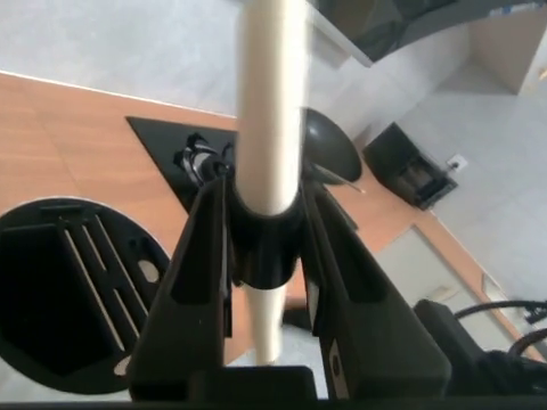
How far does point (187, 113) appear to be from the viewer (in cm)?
98.5

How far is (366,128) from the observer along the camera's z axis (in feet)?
6.059

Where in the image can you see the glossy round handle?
(271, 103)

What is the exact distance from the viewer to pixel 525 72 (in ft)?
4.758

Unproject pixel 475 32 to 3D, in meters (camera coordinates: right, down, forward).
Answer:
(0.768, -0.662, 1.481)

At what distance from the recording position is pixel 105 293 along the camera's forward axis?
0.720 ft

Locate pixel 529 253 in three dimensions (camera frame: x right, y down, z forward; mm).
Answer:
(1068, 204, 1638)

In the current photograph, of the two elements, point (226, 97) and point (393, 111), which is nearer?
point (226, 97)

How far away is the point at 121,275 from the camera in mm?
237

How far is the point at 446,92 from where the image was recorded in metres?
1.908

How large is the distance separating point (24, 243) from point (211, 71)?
2.745 feet

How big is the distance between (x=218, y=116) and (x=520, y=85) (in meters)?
1.300

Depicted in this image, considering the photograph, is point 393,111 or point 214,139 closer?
point 214,139

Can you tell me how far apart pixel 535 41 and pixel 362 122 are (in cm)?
68.7

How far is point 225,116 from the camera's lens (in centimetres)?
112.4

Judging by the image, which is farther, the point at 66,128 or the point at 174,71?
the point at 174,71

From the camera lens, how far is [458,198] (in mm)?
1784

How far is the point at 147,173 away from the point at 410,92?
4.855ft
